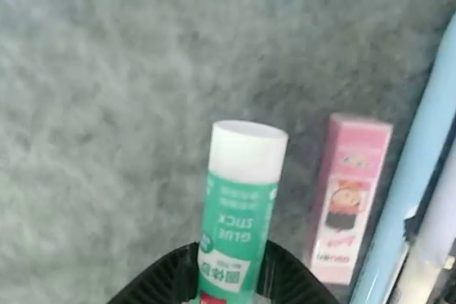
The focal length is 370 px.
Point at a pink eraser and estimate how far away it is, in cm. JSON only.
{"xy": [356, 145], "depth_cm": 11.5}
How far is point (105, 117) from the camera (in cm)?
13.2
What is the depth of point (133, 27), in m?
0.121
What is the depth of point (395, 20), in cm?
11.7
